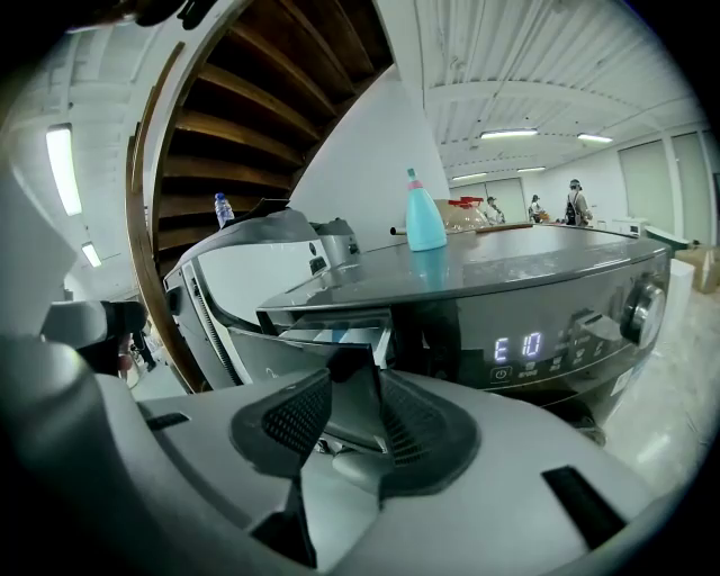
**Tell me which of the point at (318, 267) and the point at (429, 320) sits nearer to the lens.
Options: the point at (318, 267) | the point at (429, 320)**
the point at (429, 320)

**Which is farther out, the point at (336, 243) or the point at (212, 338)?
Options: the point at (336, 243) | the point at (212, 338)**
the point at (336, 243)

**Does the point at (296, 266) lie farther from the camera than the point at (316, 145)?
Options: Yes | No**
No

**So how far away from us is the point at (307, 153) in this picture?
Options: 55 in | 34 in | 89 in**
55 in

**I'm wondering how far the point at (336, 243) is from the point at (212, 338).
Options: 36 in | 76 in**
36 in

